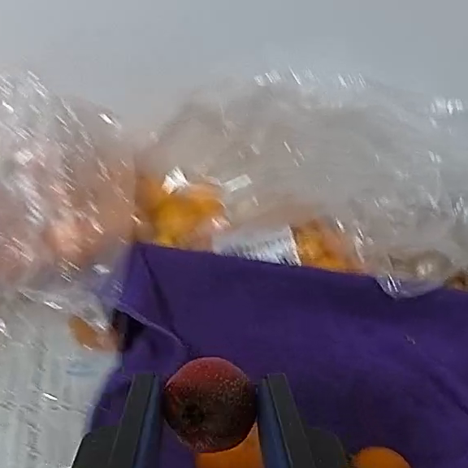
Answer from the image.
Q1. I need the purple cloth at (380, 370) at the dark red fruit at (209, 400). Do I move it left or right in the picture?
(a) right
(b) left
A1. (b)

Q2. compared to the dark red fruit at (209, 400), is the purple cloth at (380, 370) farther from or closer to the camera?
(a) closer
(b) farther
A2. (b)

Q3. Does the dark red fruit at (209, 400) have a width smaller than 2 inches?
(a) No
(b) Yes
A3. (b)

